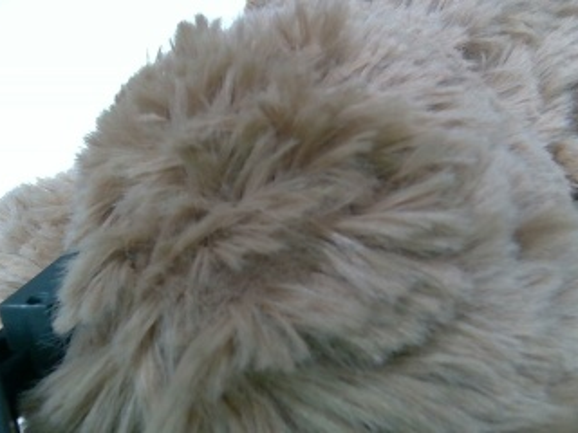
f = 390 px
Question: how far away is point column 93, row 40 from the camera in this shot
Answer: Approximately 24.4 cm

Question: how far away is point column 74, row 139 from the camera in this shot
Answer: Approximately 20.3 cm

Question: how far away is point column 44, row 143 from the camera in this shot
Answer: Approximately 20.3 cm

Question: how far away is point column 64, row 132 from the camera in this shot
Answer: Approximately 20.6 cm

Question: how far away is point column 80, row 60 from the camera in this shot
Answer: Approximately 23.5 cm

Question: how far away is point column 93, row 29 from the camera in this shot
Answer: Approximately 25.0 cm

